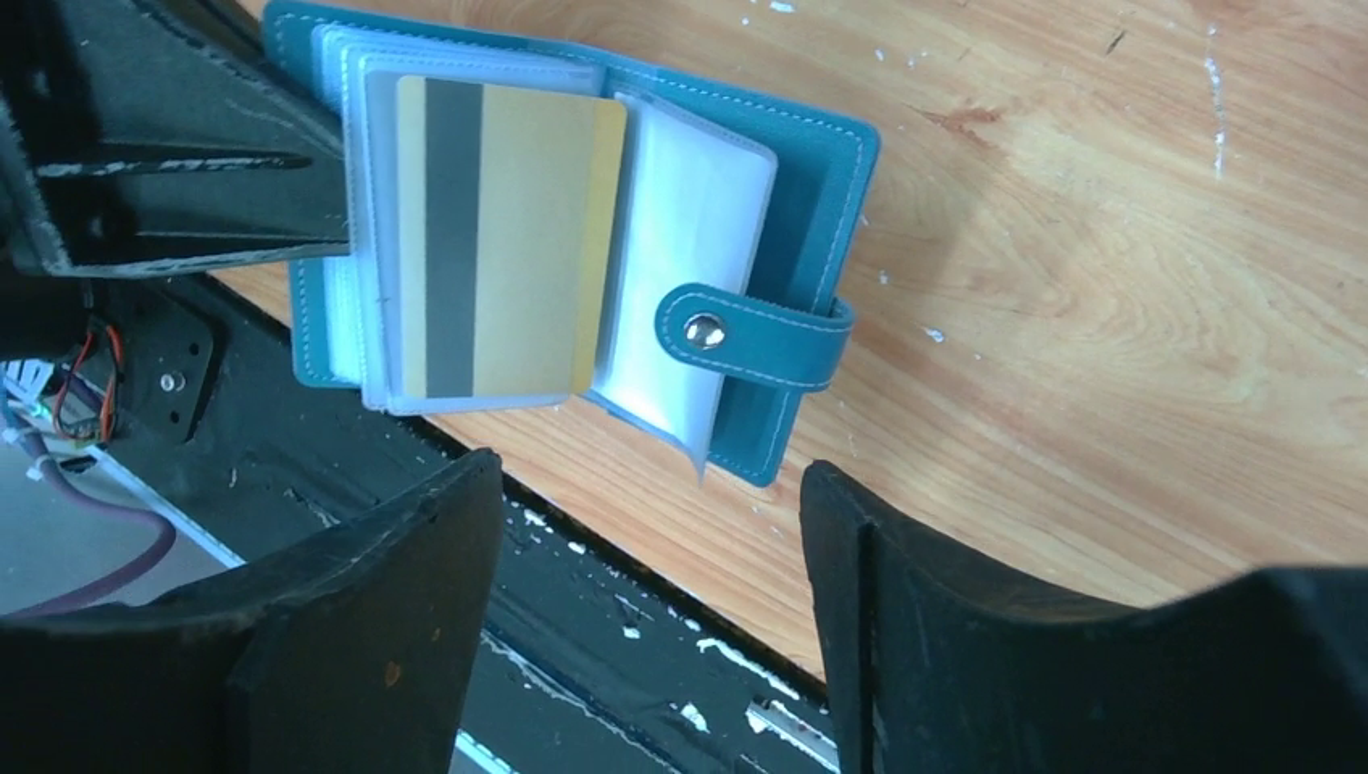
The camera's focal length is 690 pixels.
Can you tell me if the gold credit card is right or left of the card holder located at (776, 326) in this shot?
Left.

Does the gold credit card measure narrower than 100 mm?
Yes.

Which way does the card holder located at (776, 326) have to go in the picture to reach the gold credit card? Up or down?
Up.

